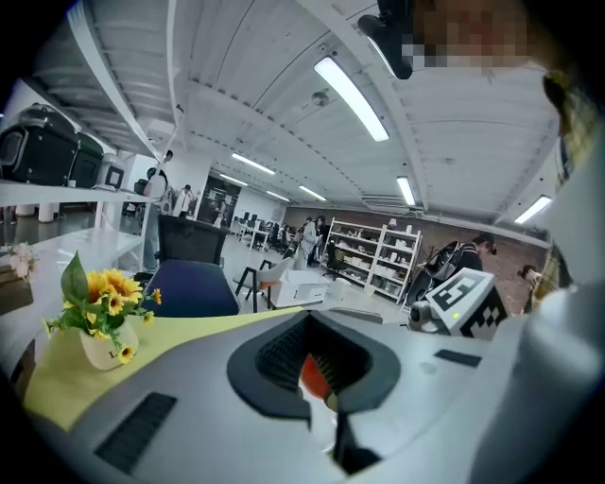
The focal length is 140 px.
depth of point (431, 175) (mm): 2062
farther from viewpoint point (217, 246) vs point (264, 132): point (264, 132)
point (319, 357) depth (mm): 84
farther from lens, point (330, 301) or point (255, 319): point (330, 301)
point (217, 250) depth (mm): 964
range point (217, 246) to point (319, 357) (mm): 1073
